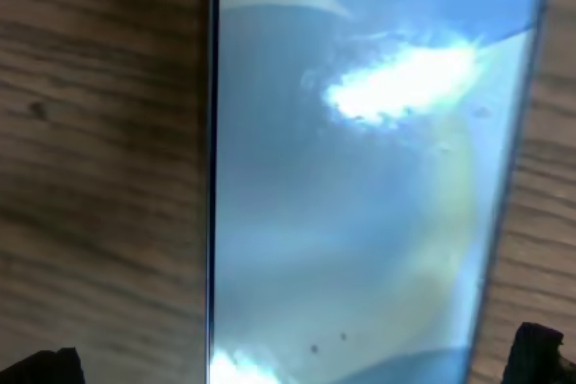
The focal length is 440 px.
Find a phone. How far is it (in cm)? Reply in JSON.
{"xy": [369, 69], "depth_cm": 10.7}
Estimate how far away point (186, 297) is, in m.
0.12
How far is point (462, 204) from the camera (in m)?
0.12
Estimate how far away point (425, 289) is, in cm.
12.5
